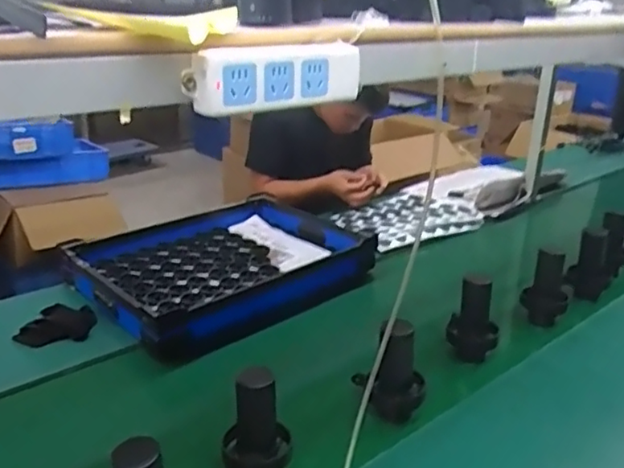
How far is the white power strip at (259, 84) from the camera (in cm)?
54.4
